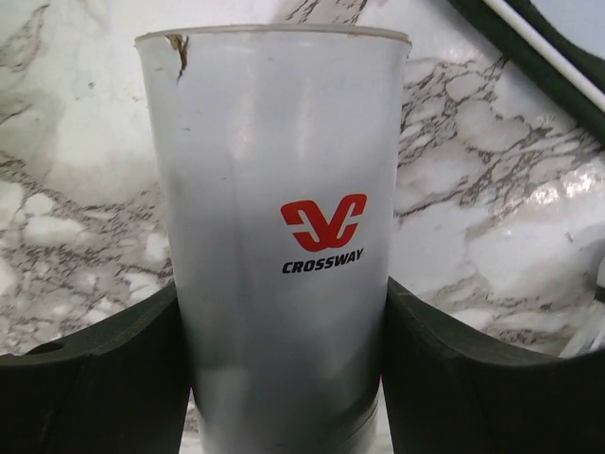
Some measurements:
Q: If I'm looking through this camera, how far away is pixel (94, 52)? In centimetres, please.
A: about 14.7 cm
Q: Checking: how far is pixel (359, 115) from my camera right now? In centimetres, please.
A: about 7.7 cm
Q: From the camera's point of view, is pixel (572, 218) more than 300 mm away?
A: no
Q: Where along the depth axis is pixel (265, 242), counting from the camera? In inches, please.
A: about 3.1 in
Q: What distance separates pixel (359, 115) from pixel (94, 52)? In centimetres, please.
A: about 12.8 cm
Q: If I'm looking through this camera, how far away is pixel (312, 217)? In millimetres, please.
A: about 80 mm
